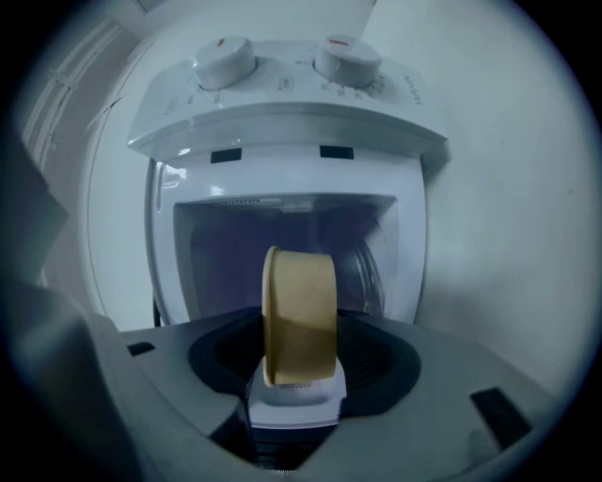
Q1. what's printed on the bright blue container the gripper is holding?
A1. the container in the gripper is tan, not bright blue, and i can't see any print on it.

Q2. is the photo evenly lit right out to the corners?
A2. no, the corners go black around the round fisheye view.

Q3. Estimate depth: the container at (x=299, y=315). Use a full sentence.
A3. The camera is separated from the container at (x=299, y=315) by 8 centimeters.

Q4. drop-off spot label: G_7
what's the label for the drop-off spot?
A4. the drop-off spot is labeled G_7.

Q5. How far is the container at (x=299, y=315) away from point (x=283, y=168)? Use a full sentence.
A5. The distance of the container at (x=299, y=315) from point (x=283, y=168) is about 9 centimeters.

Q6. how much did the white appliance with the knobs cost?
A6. can't tell from a photo

